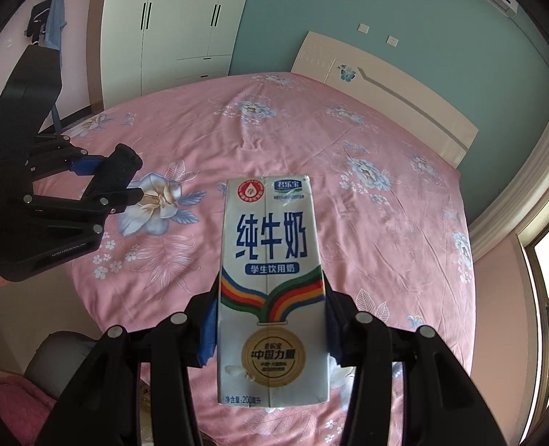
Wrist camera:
[request] how far is the spot at pixel (270,61) from the spot at pixel (310,227) in real life
Report lengths in centimetres. Format: JSON
[reply] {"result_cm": 253.8}
[request] the depth at the spot at pixel (219,81), in centimetres? Format: JSON
[reply] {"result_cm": 115.2}
[request] What's the camera's distance to the spot at pixel (222,139), in centimetres? Format: JSON
[reply] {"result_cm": 72.4}
[request] Report the point-to-point distance between the spot at pixel (320,329) and the spot at pixel (222,139). Report lengths in centimetres. Format: JSON
[reply] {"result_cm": 75.1}
[request] How far is the spot at pixel (275,392) to the spot at pixel (219,81), in centimetres? Format: JSON
[reply] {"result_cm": 148.6}
[request] Checking: how far is the spot at pixel (270,61) from my camera right now, in centimetres? Format: JSON
[reply] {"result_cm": 194.4}
[request] Is the spot at pixel (310,227) farther from the camera than the spot at pixel (388,262)? Format: JSON
[reply] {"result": false}
